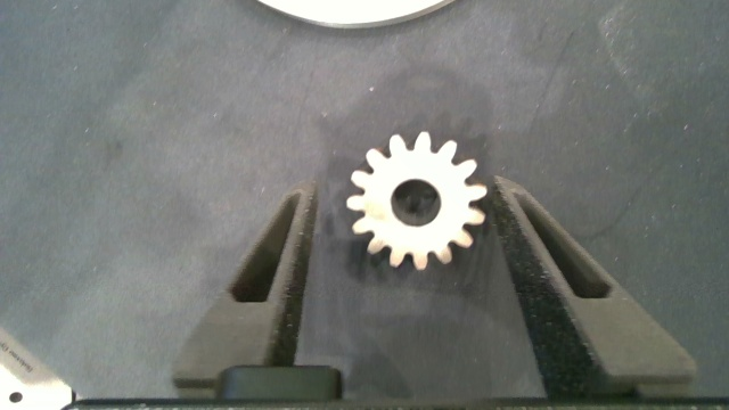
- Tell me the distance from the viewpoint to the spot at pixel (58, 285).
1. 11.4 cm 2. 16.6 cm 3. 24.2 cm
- 2
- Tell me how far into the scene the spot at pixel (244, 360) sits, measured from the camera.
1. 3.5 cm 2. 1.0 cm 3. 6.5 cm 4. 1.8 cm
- 3
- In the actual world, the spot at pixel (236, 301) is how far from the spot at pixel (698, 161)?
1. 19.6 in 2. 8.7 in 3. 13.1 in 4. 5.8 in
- 4
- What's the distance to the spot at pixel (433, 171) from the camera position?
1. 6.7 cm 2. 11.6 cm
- 2
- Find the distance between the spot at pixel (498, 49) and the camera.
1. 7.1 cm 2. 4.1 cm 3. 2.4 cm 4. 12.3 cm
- 4
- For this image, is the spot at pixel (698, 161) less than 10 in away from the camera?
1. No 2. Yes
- 2
